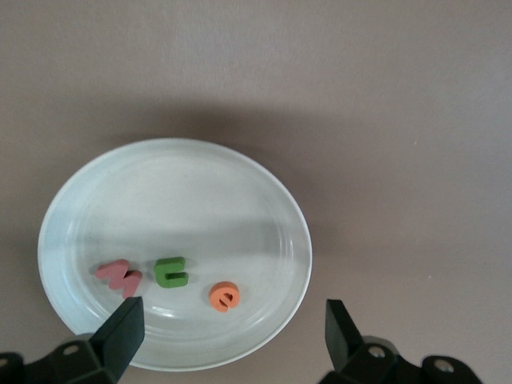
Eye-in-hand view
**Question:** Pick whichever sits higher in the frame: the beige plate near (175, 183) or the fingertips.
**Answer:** the beige plate near (175, 183)

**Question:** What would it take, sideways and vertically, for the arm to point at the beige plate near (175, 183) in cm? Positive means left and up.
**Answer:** (+5.0, +5.9)

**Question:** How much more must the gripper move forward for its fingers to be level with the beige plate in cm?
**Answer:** 7.6

